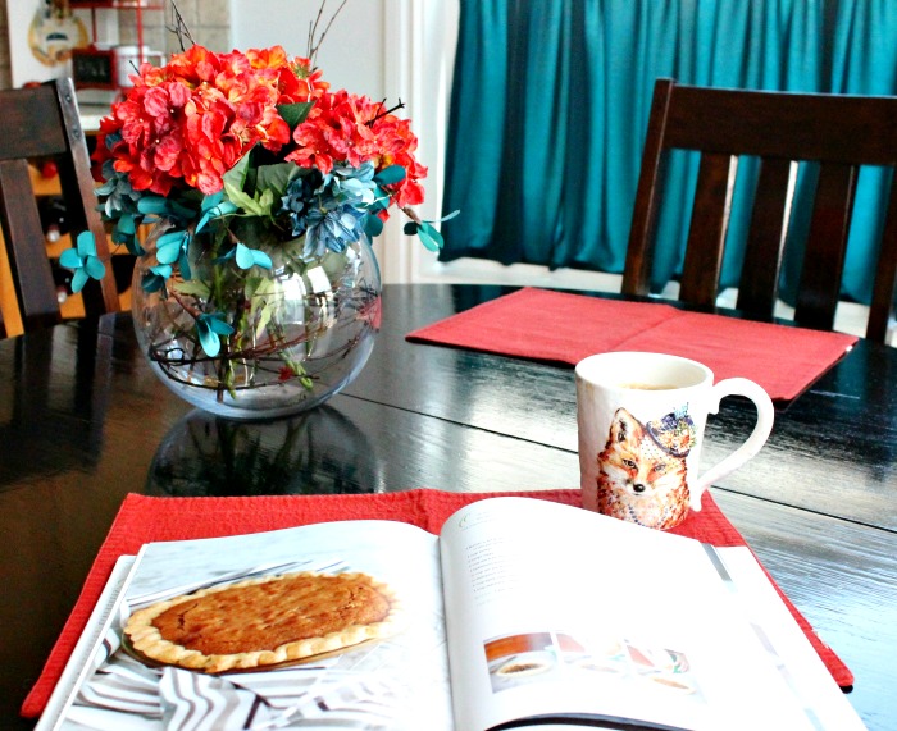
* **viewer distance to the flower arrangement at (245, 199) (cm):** 127.8
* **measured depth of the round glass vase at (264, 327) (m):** 1.334
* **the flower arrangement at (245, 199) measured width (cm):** 28.4
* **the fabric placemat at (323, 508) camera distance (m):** 1.215
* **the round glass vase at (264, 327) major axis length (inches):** 7.9
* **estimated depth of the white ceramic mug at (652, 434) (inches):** 45.9
